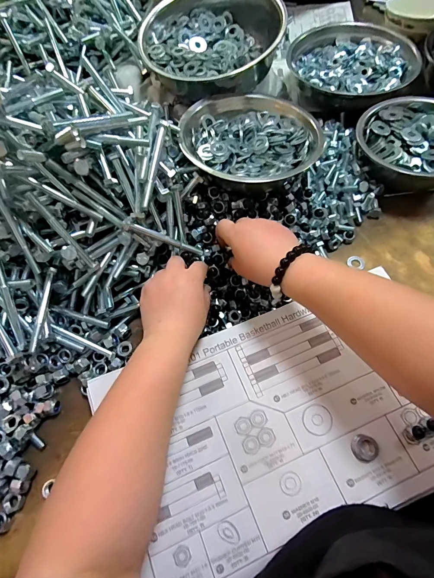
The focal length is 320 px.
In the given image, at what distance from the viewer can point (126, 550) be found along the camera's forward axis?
0.207 meters

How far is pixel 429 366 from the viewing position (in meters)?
0.230

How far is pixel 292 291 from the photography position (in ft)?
0.986

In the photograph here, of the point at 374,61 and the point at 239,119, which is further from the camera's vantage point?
the point at 374,61

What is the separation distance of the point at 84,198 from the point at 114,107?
0.403ft

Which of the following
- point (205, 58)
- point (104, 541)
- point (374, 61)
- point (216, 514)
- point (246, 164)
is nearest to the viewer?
point (104, 541)

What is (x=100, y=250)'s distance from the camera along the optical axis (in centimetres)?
40.0

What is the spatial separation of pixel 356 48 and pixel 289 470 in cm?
73.4

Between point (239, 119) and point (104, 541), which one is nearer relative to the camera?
point (104, 541)

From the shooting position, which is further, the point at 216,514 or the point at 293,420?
the point at 293,420

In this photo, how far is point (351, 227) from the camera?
46.0 cm

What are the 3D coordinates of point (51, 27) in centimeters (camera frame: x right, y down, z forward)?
(-27.1, -42.9, 51.9)

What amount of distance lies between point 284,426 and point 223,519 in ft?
0.343

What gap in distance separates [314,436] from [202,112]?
414mm

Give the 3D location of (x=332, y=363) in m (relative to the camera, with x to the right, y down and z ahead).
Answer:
(0.131, 0.085, 0.360)

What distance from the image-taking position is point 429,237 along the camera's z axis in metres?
0.457

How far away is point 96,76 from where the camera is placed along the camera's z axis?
37.4 cm

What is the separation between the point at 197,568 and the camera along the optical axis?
0.286 metres

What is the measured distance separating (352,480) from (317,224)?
31.4cm

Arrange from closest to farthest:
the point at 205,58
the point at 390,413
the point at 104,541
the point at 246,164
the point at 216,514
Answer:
the point at 104,541
the point at 216,514
the point at 390,413
the point at 246,164
the point at 205,58

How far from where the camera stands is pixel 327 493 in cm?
31.0

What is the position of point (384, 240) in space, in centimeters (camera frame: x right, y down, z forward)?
(24.2, -7.0, 45.8)

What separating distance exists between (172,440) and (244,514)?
97mm
